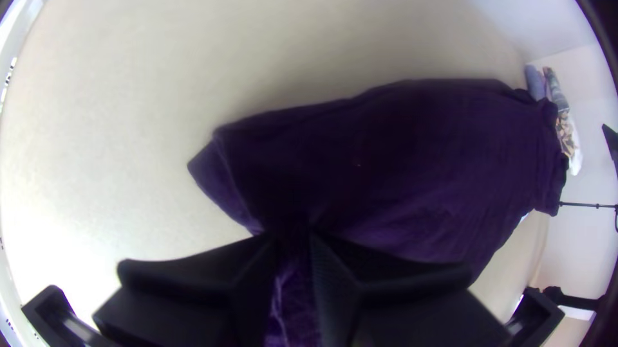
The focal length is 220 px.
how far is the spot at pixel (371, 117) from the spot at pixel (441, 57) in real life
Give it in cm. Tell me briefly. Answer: Around 12.1 centimetres, point to point.
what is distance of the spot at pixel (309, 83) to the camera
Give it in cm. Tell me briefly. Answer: Roughly 12.4 centimetres from the viewpoint.
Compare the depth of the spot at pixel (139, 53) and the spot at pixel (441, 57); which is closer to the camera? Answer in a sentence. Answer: That's the spot at pixel (139, 53).
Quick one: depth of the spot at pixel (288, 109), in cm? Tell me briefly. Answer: 12.2 centimetres or so.
